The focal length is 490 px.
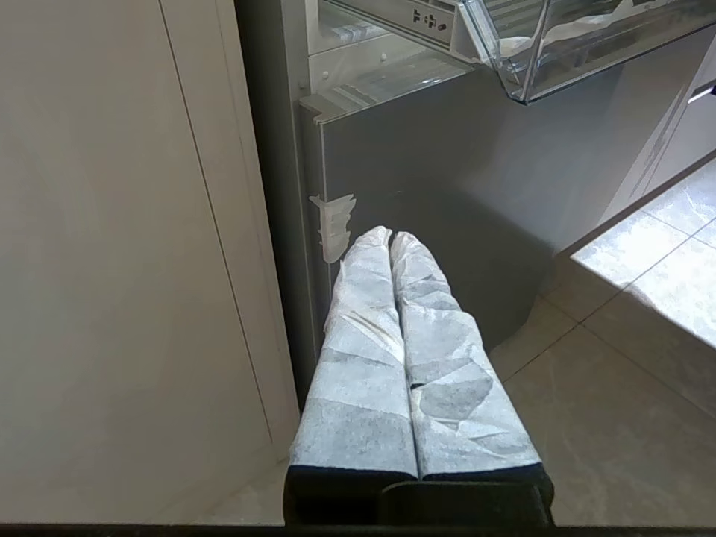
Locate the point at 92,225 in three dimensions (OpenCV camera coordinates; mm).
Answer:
(-257, -42, 466)

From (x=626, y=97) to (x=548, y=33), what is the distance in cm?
82.0

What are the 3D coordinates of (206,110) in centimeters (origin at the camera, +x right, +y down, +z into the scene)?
(-14.8, -15.4, 47.6)

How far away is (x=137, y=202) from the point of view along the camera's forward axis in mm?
484

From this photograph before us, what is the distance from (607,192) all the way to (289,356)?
100.9cm

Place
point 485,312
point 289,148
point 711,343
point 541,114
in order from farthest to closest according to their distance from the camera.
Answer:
point 711,343 > point 485,312 > point 541,114 > point 289,148

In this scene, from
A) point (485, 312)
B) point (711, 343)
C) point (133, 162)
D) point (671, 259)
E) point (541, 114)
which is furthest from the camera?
point (671, 259)

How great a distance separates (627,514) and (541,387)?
0.994 ft

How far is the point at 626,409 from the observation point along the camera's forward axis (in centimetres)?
113.9

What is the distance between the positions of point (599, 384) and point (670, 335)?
0.28 m

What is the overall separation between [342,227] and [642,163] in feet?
3.90

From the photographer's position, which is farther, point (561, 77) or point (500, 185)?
point (500, 185)

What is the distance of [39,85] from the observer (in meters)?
0.38

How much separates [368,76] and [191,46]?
0.639 feet

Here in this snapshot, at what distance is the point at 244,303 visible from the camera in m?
0.67

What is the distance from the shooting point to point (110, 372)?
23.19 inches

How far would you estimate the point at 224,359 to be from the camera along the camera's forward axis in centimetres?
71.5

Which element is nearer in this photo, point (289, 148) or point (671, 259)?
point (289, 148)

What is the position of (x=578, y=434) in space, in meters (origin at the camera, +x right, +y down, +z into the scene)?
(0.488, 0.368, 1.090)

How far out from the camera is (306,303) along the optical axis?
71.0cm

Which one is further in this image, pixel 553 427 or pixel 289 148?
pixel 553 427

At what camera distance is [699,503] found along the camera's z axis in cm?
98.6

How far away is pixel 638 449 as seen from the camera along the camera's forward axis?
3.497ft
